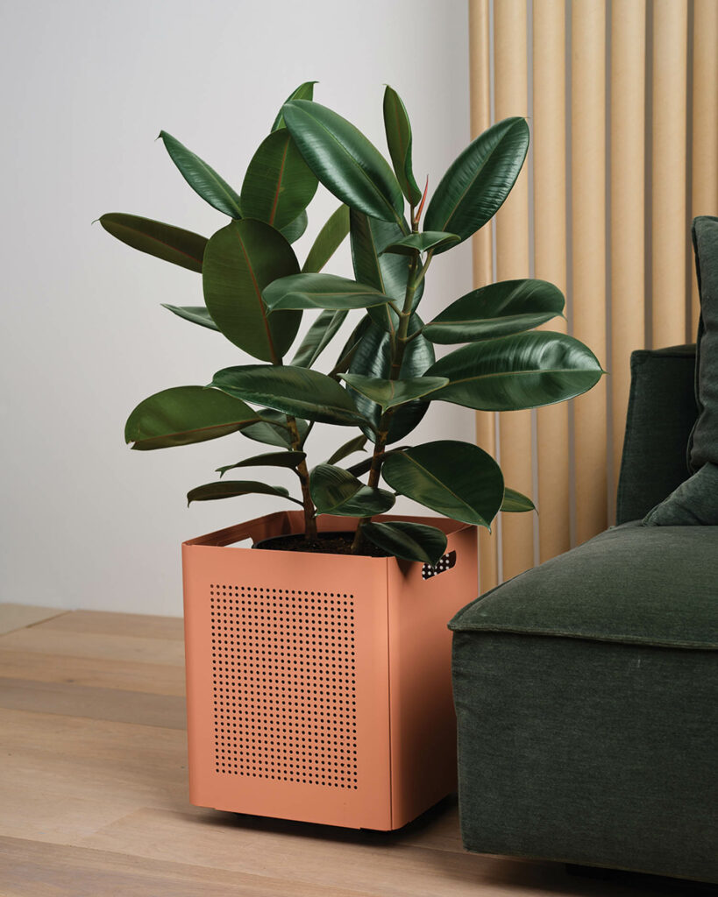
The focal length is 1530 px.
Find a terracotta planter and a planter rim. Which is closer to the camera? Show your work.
Terracotta planter: at (323, 675), depth ≈ 226.7 cm
Planter rim: at (298, 524), depth ≈ 264.7 cm
Depths: 226.7 < 264.7
Closer to the camera: terracotta planter
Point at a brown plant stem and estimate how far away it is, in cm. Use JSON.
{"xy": [394, 376], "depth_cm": 225.7}
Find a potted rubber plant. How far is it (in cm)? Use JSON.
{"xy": [343, 561], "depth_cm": 224.4}
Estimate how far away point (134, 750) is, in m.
2.692
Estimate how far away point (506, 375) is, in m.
2.132
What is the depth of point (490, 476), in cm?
210.2
